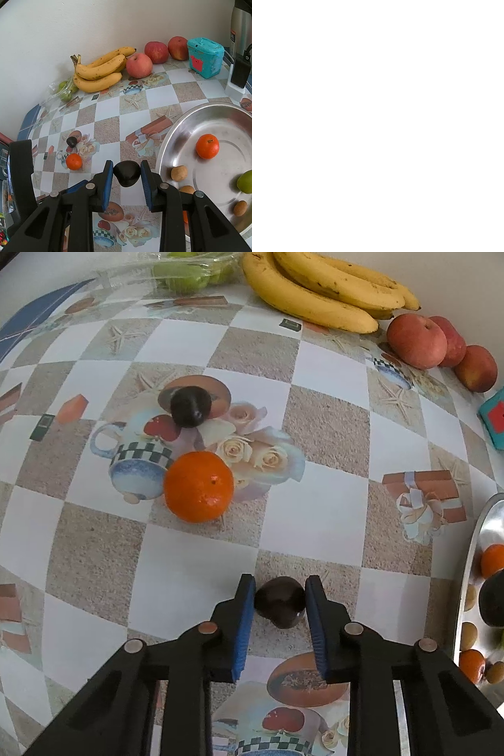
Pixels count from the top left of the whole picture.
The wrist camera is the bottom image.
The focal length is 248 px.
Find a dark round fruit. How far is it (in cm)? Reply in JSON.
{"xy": [280, 602], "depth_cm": 11.6}
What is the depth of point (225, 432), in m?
0.152
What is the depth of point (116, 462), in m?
0.131
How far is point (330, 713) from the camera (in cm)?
12.2
